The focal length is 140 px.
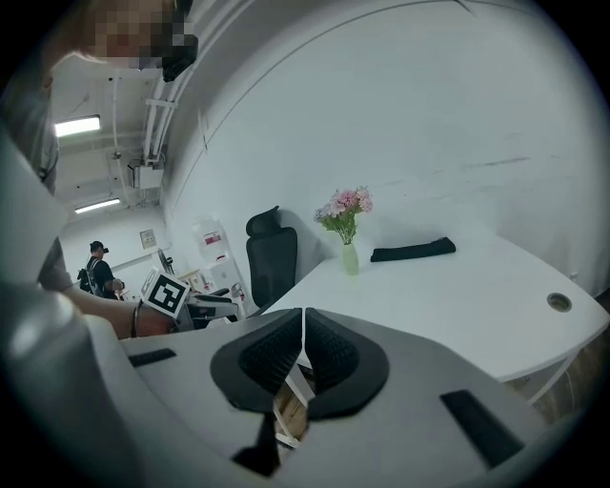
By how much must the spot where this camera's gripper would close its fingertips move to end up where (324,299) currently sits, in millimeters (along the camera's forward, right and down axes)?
(339, 66, 138)

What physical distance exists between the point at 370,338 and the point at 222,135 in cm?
161.7

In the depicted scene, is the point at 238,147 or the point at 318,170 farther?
the point at 238,147

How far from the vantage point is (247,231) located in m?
0.980

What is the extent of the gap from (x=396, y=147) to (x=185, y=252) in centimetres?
370.4

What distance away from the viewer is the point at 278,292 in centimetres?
85.2

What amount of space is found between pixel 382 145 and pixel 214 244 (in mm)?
1545

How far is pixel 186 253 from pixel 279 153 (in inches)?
120.07

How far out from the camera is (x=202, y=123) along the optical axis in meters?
1.210

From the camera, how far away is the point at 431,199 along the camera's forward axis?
48.5 cm

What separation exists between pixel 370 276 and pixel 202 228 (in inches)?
58.41

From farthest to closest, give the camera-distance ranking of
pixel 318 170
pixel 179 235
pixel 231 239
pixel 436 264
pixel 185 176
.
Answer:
pixel 179 235
pixel 185 176
pixel 231 239
pixel 318 170
pixel 436 264

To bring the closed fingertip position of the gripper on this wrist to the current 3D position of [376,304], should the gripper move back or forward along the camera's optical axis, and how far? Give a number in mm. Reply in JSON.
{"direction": "forward", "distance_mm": 240}

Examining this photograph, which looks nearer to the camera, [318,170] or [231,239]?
[318,170]

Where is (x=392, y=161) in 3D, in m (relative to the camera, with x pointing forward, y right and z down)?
(0.527, 0.371, -0.342)

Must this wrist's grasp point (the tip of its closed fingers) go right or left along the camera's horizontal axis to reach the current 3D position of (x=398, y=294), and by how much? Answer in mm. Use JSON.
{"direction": "right", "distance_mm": 262}

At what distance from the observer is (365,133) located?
21.40 inches

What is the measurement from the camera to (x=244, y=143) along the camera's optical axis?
929 mm

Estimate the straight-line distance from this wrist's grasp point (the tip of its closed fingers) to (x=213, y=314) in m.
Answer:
0.258

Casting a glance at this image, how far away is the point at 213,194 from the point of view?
4.386 ft

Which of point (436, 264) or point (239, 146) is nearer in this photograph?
point (436, 264)

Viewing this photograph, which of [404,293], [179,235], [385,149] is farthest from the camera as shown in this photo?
[179,235]

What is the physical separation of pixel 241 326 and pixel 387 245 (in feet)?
2.316

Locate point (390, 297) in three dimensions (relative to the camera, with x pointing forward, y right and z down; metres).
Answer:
(0.349, 0.230, 0.157)

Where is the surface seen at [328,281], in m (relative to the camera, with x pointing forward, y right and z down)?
(0.559, 0.088, 0.163)

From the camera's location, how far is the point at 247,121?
2.826ft

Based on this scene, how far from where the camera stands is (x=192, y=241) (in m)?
2.083
